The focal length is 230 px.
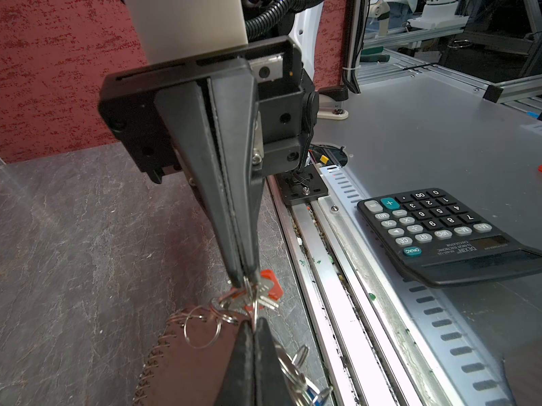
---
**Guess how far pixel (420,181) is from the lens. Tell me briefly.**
370mm or so.

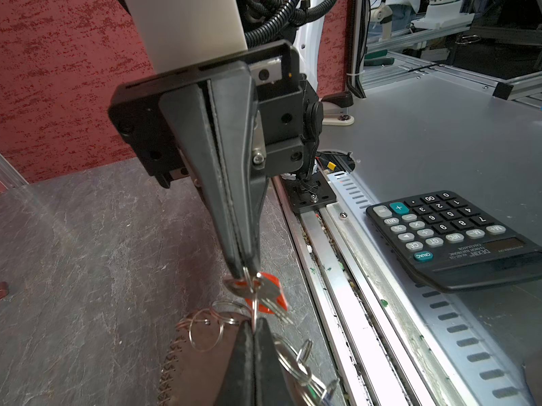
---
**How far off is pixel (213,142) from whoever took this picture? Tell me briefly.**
About 93mm from the camera.

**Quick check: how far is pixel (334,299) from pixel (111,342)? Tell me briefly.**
I get 260mm.

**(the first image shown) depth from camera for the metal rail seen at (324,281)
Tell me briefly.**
Approximately 267mm.

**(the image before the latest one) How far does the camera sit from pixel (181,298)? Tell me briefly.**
261mm.

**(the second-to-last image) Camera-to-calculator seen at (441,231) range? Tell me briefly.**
Somewhere near 266mm.

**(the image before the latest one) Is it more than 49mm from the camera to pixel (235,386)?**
yes

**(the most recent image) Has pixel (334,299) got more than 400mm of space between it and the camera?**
no

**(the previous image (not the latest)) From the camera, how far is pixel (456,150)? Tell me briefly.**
Close to 415mm.

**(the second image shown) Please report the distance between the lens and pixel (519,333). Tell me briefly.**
The depth is 219mm.

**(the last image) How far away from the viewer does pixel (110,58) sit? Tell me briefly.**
I'd say 514mm.

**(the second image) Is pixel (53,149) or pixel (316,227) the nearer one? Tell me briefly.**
pixel (316,227)

